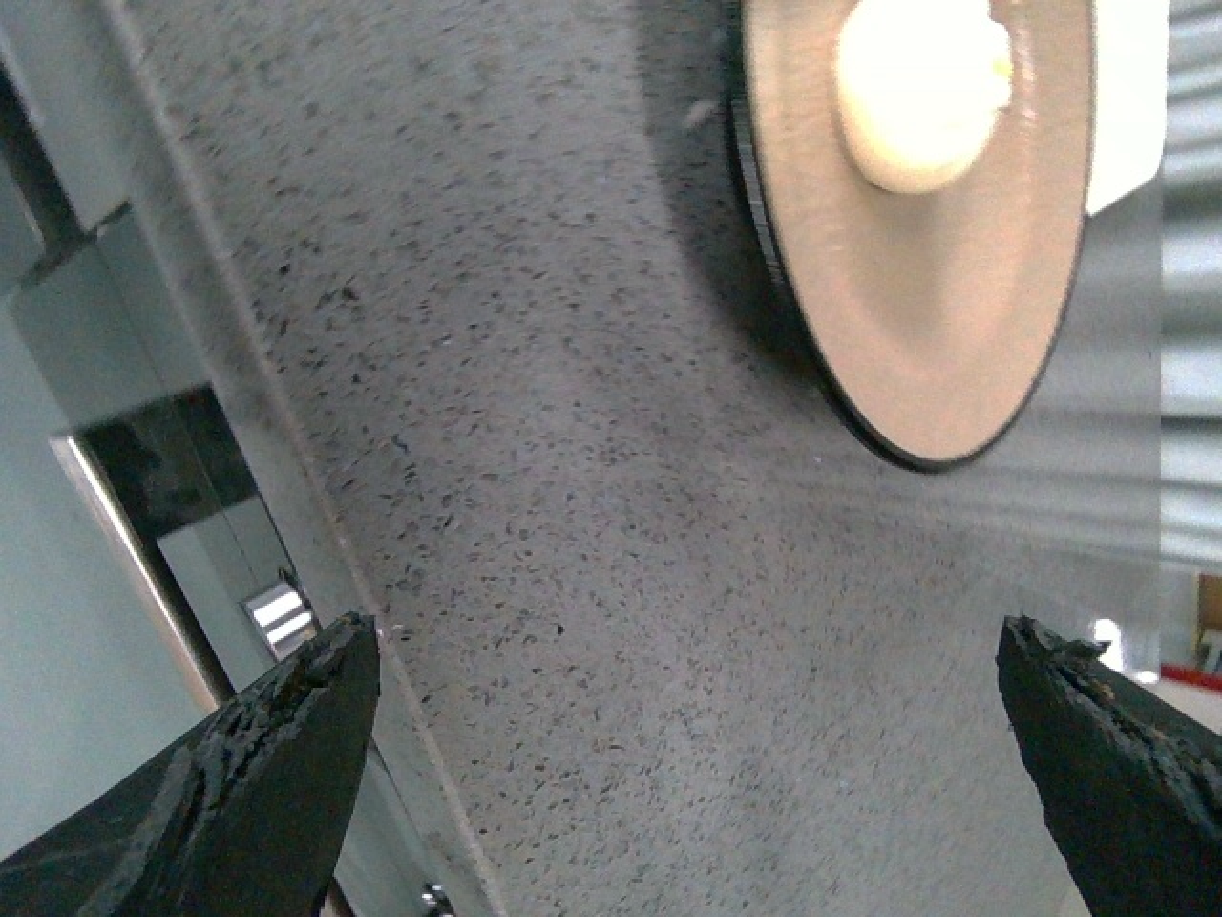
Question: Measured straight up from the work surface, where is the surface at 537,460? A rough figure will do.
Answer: 0 centimetres

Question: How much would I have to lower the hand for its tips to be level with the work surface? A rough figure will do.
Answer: 8 centimetres

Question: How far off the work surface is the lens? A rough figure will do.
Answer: 14 centimetres

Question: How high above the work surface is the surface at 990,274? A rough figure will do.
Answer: 3 centimetres

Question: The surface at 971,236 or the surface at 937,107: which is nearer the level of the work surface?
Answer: the surface at 971,236

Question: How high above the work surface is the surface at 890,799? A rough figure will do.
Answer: 0 centimetres

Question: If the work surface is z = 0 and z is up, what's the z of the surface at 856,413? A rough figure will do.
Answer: 5 centimetres

